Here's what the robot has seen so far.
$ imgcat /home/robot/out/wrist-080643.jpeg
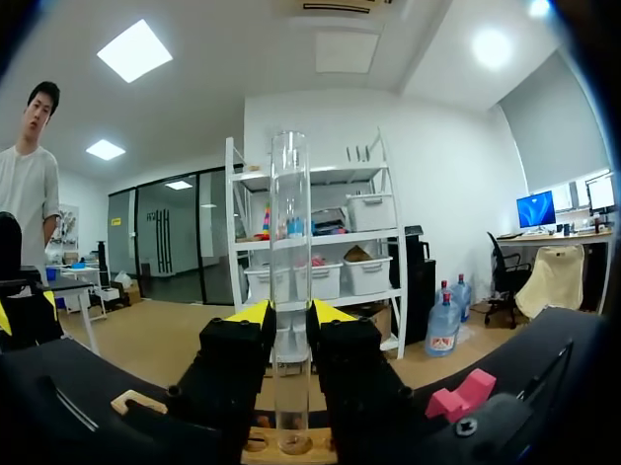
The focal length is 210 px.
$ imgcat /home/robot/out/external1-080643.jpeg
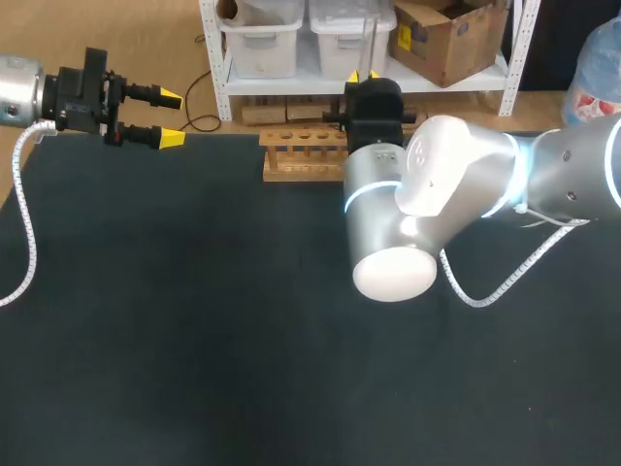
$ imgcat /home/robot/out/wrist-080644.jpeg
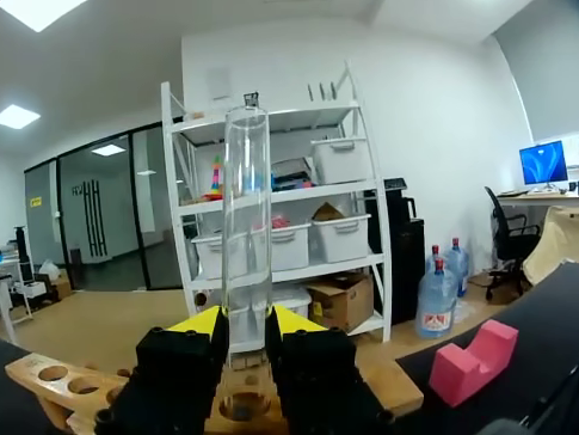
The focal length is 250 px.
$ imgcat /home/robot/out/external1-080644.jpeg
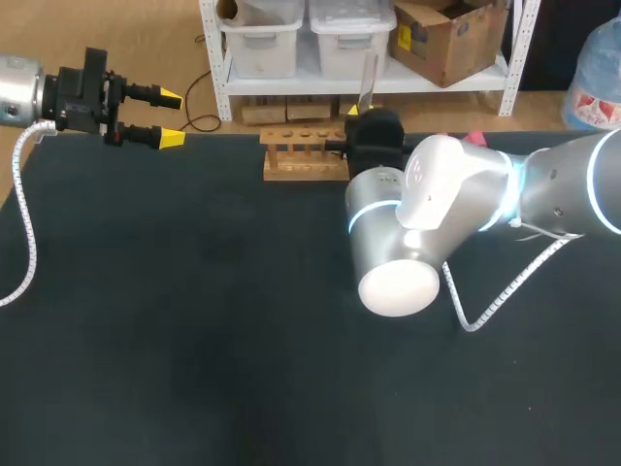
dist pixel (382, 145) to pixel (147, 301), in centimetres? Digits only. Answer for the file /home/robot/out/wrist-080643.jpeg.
419
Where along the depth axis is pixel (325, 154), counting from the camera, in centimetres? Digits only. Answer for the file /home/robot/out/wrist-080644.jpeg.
129
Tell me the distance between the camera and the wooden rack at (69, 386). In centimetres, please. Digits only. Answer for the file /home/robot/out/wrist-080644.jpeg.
7
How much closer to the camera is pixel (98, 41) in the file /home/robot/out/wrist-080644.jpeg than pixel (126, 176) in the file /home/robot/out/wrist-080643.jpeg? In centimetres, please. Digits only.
175
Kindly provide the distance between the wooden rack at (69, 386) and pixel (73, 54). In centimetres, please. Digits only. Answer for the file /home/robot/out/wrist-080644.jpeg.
275
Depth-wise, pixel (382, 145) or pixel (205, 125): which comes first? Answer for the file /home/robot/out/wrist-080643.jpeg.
pixel (382, 145)
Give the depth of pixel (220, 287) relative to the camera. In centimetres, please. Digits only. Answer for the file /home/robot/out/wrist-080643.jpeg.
307
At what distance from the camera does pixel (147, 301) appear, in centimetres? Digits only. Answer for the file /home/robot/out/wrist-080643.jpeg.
278
